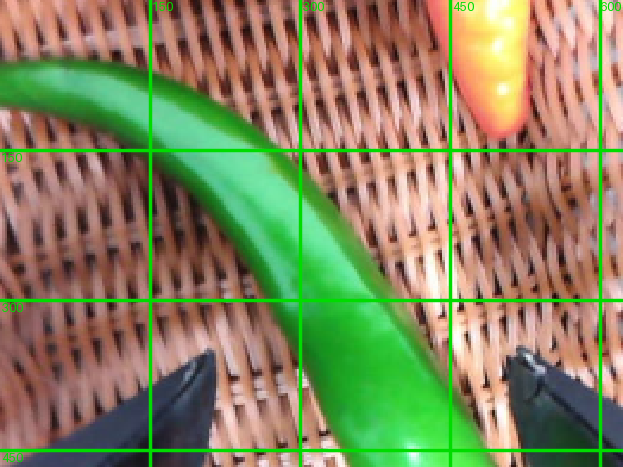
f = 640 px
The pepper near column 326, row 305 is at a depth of 5 in.
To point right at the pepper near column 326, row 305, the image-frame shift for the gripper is up.
